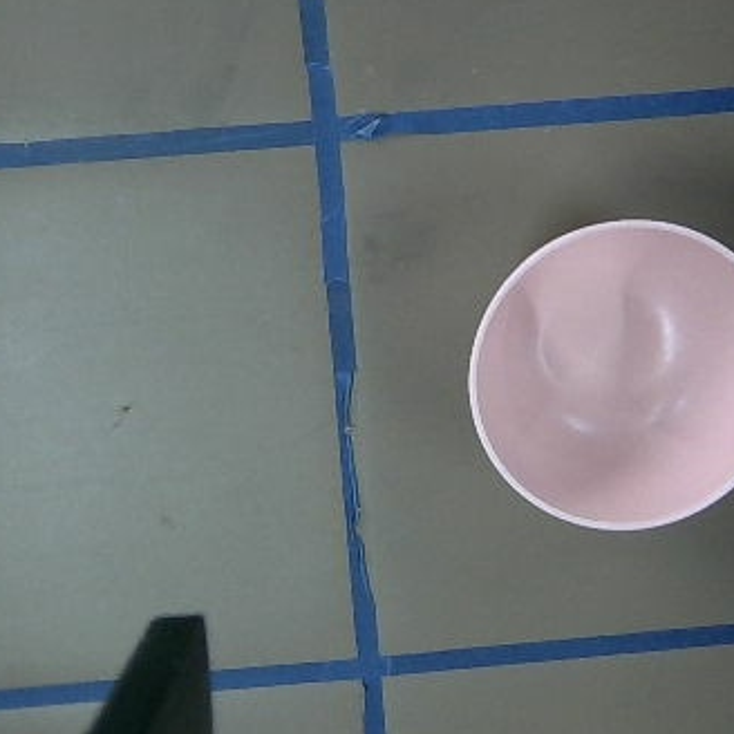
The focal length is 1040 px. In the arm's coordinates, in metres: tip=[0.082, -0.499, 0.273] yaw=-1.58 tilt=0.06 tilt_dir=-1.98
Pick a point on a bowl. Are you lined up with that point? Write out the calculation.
Bowl: pixel (627, 381)
Spot straight below the gripper: (441, 317)
Offset right in the picture: about 0.077 m
Offset up in the picture: about -0.028 m
Picture right, in the arm's axes = (cos(yaw), sin(yaw)) = (cos(-1.58), sin(-1.58)) = (-0.009, -1.000)
Picture up, in the arm's axes = (-sin(yaw), cos(yaw)) = (1.000, -0.009)
Move = offset right * picture right + offset up * picture up = 0.077 * (-0.009, -1.000) + (-0.028) * (1.000, -0.009) = (-0.029, -0.077) m
New position = tip + move = (0.082, -0.499) + (-0.029, -0.077) = (0.053, -0.576) m
Length of the move = sqrt((-0.029)^2 + (-0.077)^2) = 0.082 m
Lined up (within 0.02 m)? 0.082 >= 0.02, so no
